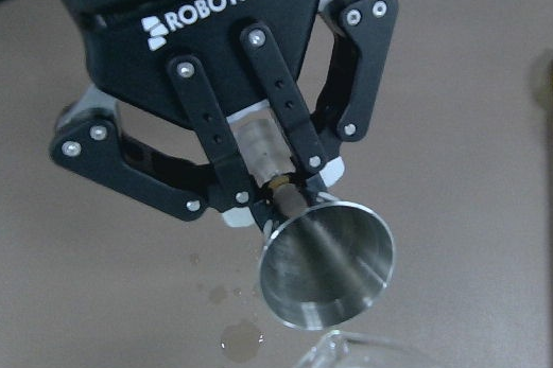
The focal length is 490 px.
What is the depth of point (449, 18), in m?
0.423
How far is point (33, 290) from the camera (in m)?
0.324
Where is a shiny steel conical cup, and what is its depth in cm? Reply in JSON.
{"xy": [328, 259], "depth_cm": 19.0}
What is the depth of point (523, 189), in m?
0.422
